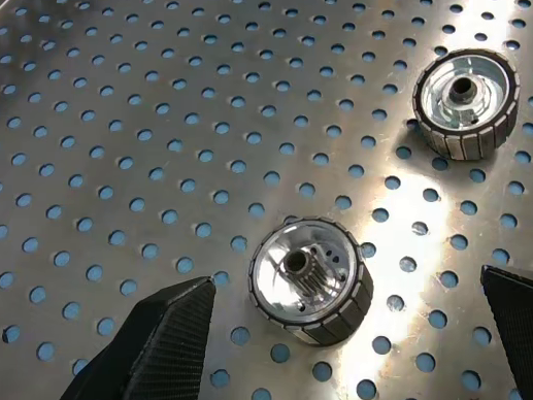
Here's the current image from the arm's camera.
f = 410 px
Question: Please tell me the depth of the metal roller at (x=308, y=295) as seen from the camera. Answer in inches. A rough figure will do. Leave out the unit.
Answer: 6

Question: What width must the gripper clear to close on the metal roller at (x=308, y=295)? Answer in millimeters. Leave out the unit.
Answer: 47

